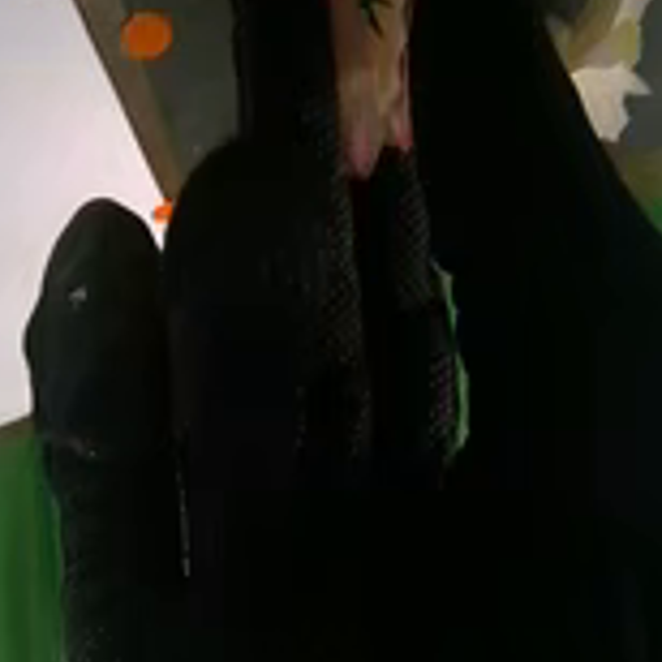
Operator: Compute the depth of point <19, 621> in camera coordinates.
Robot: 46.6 inches from the camera.
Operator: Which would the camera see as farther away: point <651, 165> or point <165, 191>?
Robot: Point <651, 165> is deeper.
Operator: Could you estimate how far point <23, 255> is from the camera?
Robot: Roughly 7.4 inches from the viewpoint.
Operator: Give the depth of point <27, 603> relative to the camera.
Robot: Approximately 47.1 inches.
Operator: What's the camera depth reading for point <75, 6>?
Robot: Point <75, 6> sits about 4.3 inches away.
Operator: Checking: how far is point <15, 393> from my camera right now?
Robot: I'd say 12.7 inches.
